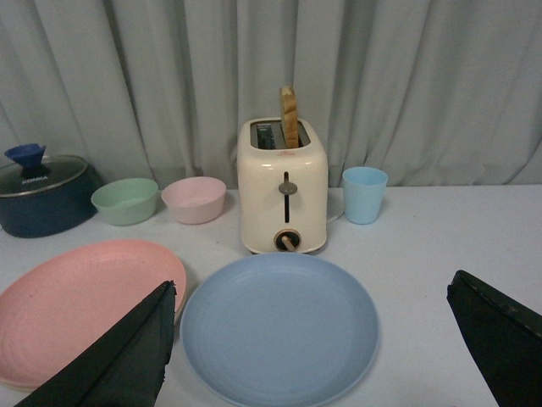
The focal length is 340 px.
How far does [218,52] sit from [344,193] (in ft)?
1.055

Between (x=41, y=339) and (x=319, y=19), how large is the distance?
580 mm

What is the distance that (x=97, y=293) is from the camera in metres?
0.460

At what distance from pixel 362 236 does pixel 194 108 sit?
381 mm

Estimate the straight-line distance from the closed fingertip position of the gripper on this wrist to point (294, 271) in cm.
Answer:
39.1

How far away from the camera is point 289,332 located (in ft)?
1.316

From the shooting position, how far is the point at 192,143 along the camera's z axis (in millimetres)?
665

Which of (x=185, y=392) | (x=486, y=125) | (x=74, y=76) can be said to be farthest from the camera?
(x=486, y=125)

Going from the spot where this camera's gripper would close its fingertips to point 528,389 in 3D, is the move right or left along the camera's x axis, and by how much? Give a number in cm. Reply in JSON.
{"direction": "right", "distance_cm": 4.8}

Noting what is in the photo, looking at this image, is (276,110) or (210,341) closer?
(210,341)

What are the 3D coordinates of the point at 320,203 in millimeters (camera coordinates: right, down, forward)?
(71, -5, 486)

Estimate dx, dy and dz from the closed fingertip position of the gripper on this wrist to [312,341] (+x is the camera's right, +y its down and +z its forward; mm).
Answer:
(40, 132, 289)

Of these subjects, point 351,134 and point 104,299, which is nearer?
point 104,299

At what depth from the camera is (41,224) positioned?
58.2 cm

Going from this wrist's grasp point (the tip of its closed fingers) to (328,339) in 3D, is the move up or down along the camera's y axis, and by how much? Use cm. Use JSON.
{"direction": "down", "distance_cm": 13.1}

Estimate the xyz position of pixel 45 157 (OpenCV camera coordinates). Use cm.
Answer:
(-45.5, -10.1, 67.2)

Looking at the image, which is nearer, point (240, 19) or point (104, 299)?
point (104, 299)

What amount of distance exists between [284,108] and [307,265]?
0.752 feet

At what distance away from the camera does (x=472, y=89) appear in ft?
1.947

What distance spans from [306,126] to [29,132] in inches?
20.90

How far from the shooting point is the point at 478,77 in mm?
583

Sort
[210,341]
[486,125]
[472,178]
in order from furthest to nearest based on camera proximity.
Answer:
[472,178] > [486,125] > [210,341]

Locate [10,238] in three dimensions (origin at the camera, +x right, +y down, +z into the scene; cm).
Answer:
(-46.3, 5.5, 59.3)

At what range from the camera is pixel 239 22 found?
0.528 m

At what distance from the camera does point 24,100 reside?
0.612 meters

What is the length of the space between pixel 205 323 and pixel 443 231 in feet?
1.399

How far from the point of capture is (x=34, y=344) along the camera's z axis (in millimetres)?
386
